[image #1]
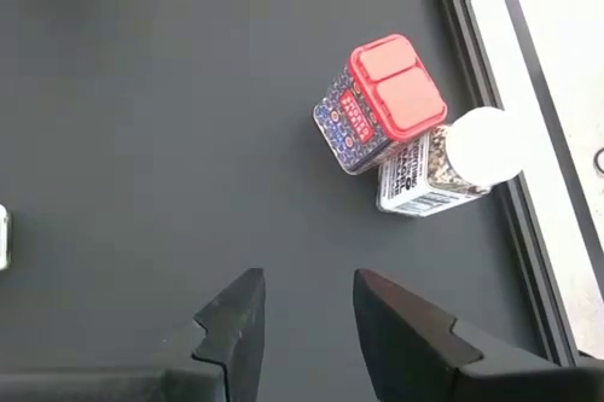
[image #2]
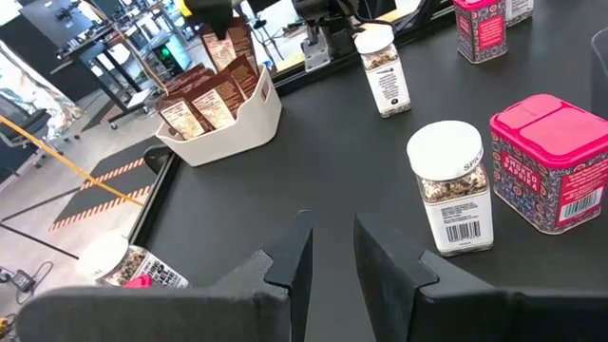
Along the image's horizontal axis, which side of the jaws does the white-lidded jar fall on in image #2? right
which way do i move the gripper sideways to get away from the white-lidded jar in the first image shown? left
